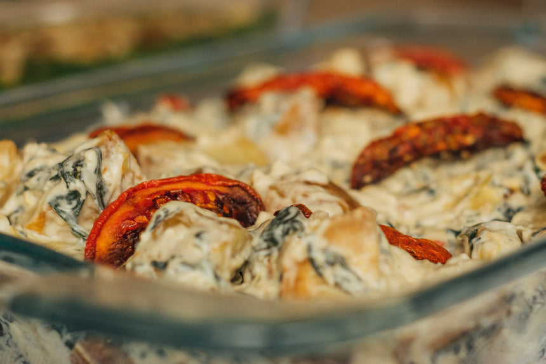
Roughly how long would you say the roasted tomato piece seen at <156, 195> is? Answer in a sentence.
Taking its longest dimension, the roasted tomato piece seen at <156, 195> measures about 4.5 cm.
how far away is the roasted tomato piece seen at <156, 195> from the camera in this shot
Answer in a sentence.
The roasted tomato piece seen at <156, 195> lies at roughly 21.5 cm from the camera.
